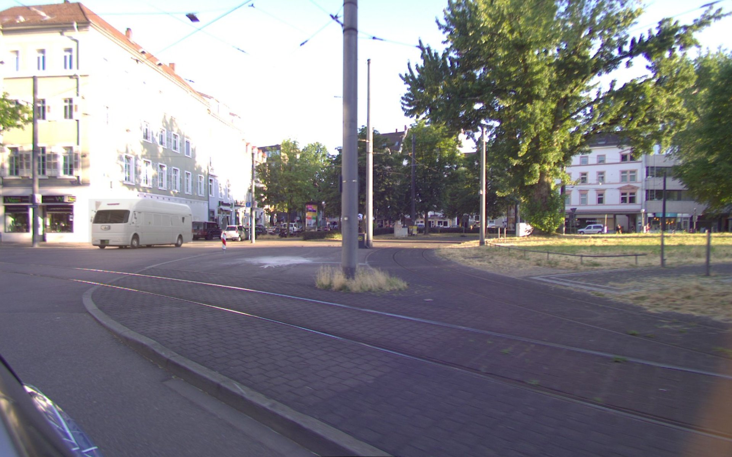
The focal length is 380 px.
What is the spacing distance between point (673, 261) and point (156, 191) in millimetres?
41642

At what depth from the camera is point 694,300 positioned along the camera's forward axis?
7.10 m

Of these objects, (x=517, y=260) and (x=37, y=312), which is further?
(x=517, y=260)

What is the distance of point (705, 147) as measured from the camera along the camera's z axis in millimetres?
34757

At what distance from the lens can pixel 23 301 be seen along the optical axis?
8.10 m

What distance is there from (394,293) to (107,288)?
7385 mm

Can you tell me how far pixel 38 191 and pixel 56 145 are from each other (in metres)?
3.90

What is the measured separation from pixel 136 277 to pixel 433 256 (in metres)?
13.6

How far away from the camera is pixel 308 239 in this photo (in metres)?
36.2

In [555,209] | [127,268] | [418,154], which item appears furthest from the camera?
[418,154]

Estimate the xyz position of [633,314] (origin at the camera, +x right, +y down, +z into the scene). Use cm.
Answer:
(500, 156, 695)

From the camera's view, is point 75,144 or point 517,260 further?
point 75,144

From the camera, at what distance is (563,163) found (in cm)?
2855

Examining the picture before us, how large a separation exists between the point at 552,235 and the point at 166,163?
38200mm

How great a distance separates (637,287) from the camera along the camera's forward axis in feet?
28.4

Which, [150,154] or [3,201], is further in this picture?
[150,154]

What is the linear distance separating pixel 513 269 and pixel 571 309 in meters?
5.69

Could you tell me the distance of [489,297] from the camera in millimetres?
8711

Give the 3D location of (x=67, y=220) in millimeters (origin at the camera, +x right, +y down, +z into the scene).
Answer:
(-28794, -638, 37419)

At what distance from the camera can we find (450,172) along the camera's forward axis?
41602 millimetres

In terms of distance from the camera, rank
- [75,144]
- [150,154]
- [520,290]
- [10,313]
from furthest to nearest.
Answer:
[150,154], [75,144], [520,290], [10,313]

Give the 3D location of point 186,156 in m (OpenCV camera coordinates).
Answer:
(-20.88, -8.31, 45.71)

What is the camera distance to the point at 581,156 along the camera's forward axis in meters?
27.5
